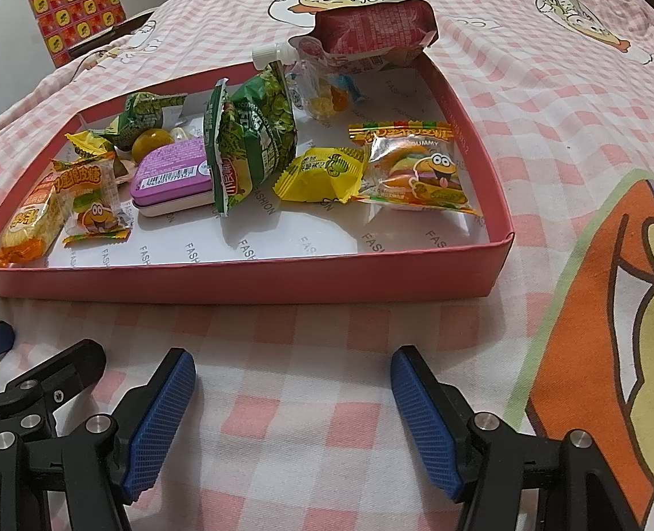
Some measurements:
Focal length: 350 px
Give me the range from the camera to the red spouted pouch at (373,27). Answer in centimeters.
Maybe 13.8 cm.
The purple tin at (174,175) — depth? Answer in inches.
The camera is 6.1 in from the purple tin at (174,175).
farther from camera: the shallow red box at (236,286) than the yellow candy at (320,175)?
No
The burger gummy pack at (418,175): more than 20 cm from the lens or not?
No
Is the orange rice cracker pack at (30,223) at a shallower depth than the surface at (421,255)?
No
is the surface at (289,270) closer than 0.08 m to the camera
No
